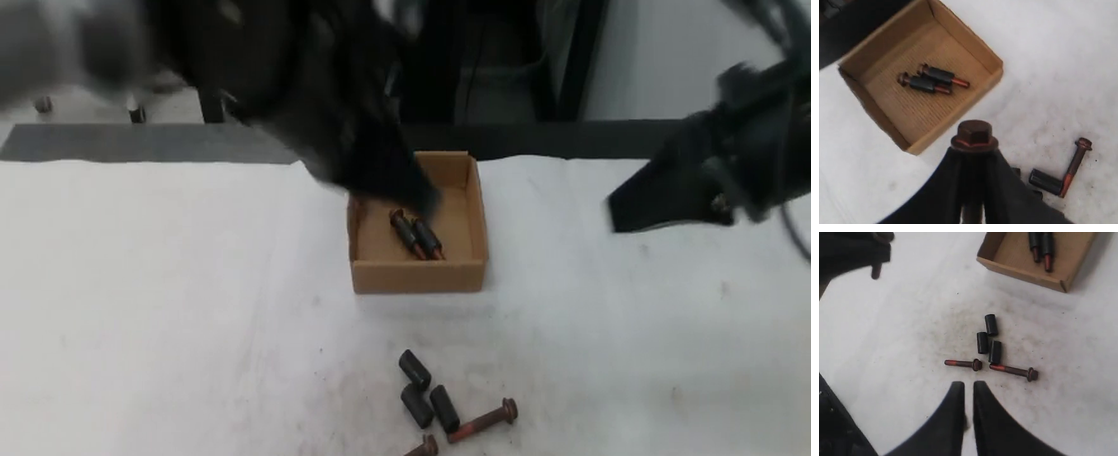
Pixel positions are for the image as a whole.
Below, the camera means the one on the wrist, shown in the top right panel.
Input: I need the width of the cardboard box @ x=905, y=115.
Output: I'd put it at 6.5 inches.
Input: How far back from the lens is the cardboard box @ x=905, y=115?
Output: The cardboard box @ x=905, y=115 sits about 13.8 inches away.
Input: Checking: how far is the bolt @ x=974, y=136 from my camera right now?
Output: The depth is 4.0 inches.
